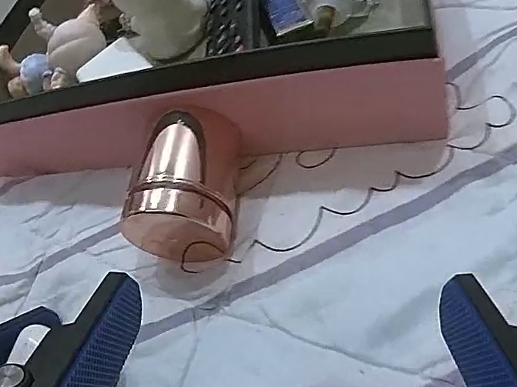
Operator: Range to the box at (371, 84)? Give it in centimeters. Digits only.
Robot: 18.1
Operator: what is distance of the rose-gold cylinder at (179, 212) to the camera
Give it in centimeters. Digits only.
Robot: 17.5
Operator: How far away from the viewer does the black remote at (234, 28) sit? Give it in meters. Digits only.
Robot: 0.238
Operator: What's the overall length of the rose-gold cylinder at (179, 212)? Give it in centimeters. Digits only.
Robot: 6.5
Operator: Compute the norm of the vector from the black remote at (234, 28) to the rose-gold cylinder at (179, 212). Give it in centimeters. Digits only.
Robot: 10.9
